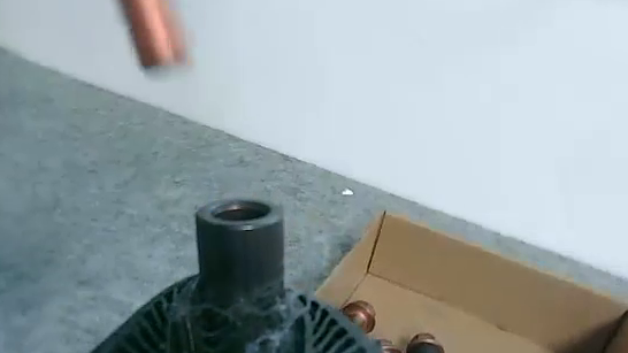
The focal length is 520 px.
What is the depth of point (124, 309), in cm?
30.2
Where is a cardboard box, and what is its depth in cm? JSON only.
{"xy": [535, 343], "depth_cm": 32.7}
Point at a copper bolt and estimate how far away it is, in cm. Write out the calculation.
Pixel: (359, 312)
Edges: (350, 303), (374, 324)
Size in pixels = sqrt((374 - 350)^2 + (324 - 303)^2) = 32 px
Physical size: about 1.8 cm
Depth = focal length * physical size / size in pixels = 520 * 1.8 / 32 = 29.2 cm
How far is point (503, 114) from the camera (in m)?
0.422
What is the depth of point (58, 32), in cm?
62.8
